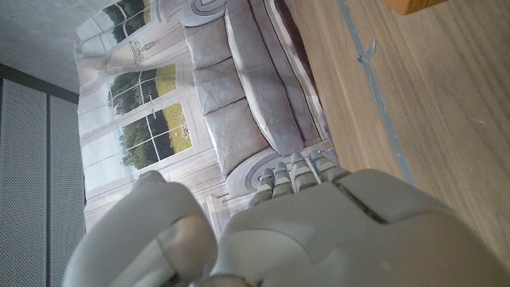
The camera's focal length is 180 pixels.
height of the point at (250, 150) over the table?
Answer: 23.8cm
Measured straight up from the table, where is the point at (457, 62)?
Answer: 0.0cm
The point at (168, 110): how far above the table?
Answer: 48.4cm
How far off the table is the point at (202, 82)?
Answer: 35.0cm
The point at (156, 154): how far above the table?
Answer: 55.8cm
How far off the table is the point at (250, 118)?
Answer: 21.6cm
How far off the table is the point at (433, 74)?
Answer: 0.0cm
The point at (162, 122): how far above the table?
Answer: 51.4cm
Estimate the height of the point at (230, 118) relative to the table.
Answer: 27.8cm
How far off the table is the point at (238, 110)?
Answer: 24.8cm
